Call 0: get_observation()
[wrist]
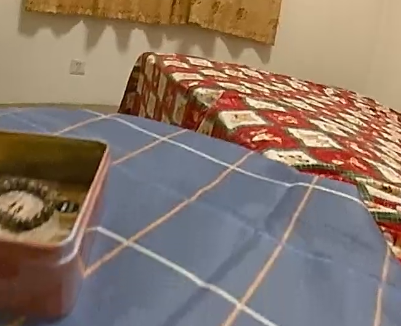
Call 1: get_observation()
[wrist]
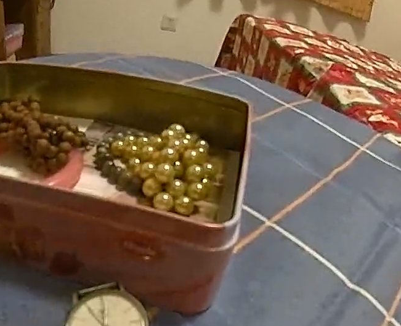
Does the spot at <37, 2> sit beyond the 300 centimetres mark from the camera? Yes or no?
No
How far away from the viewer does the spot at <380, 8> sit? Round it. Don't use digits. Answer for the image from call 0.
Two hundred fifty-eight centimetres
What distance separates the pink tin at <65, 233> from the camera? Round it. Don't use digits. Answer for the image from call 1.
Fourteen centimetres
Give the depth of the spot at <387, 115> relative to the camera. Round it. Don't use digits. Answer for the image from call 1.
Fifty-four centimetres
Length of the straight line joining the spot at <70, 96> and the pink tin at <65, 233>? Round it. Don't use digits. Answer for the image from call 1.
Seventeen centimetres
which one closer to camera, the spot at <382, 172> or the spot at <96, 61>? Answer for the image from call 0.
The spot at <382, 172>
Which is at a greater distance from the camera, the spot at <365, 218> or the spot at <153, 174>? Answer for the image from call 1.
The spot at <365, 218>
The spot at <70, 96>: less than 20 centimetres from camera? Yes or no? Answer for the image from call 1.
No
